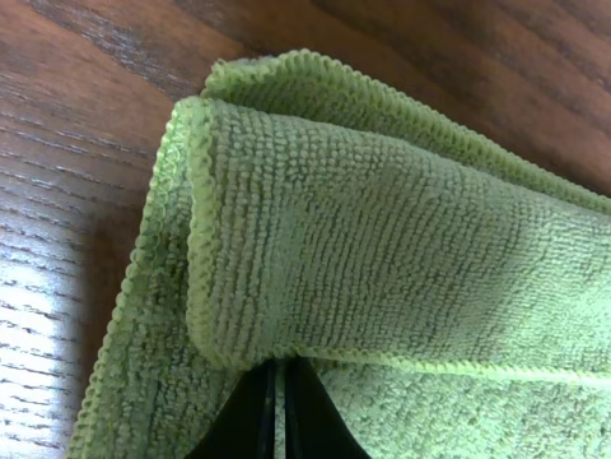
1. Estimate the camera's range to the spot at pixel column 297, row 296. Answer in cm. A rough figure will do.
9
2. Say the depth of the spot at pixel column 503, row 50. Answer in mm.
102
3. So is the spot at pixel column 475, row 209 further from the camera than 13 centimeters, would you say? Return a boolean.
false
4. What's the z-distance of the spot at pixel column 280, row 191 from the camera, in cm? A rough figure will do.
8
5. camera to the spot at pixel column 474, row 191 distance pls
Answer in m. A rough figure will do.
0.10
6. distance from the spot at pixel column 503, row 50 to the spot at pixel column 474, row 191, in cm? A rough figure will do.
4
